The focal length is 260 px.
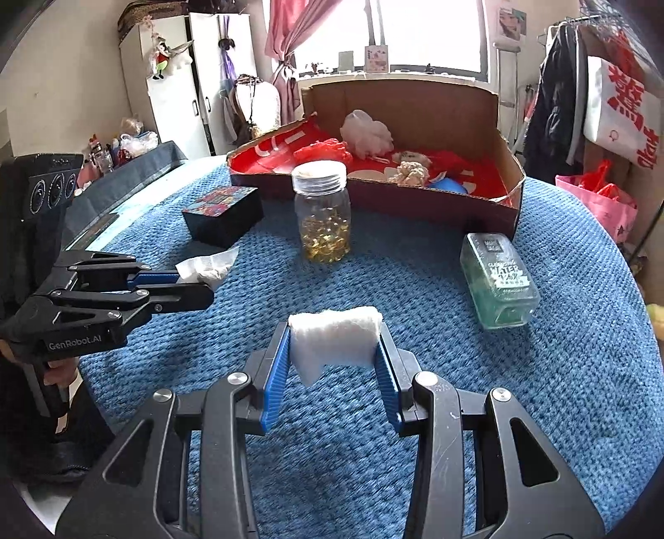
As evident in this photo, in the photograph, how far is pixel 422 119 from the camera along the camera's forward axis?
0.387m

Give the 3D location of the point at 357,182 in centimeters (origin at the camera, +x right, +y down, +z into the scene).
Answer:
(2.7, -8.1, 24.2)

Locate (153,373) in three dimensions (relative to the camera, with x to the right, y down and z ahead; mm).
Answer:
(-127, 79, 141)

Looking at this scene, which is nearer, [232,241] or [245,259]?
[245,259]

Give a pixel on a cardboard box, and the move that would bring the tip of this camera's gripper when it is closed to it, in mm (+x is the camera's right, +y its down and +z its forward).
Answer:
(436, 103), offset (184, -317, 226)

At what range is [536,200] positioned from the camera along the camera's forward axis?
0.906ft

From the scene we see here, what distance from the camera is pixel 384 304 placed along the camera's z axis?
0.590 feet

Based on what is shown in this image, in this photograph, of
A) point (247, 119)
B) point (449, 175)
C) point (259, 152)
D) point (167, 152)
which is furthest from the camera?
point (247, 119)

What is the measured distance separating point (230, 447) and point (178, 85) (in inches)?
76.68

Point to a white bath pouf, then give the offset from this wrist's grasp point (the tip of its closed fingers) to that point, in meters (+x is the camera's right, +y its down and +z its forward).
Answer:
[367, 132], offset (0.060, -0.248, 0.240)

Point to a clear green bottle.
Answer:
(498, 280)

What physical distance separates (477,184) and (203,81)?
1895 mm

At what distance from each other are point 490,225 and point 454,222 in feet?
0.121

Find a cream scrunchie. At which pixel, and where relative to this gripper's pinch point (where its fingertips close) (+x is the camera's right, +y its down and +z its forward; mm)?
(410, 172), offset (87, -138, 130)

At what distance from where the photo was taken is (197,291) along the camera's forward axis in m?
0.147

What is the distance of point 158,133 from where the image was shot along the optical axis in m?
1.230

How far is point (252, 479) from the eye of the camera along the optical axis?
93 millimetres

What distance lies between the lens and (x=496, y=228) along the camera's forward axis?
206mm

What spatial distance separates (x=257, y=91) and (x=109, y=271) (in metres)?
2.019

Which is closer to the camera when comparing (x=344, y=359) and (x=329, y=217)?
(x=344, y=359)

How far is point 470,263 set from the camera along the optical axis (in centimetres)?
18.1
